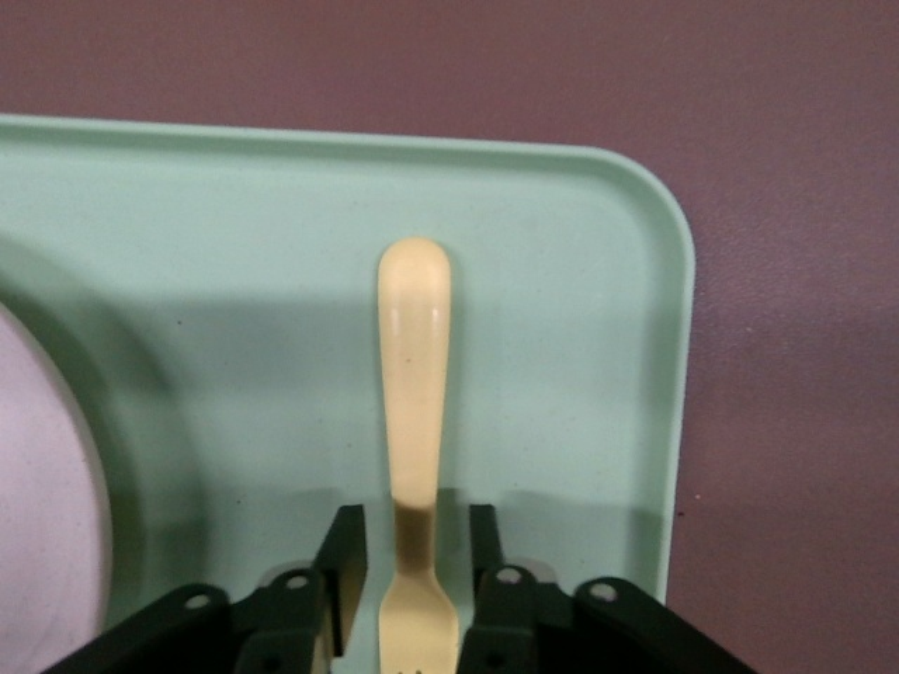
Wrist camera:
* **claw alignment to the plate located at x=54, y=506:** Left: 11.6 centimeters / up: 0.6 centimeters
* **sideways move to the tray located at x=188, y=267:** Left: 7.2 centimeters
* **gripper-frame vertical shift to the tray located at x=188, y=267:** Up: 8.1 centimeters
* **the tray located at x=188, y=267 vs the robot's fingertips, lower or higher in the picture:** Higher
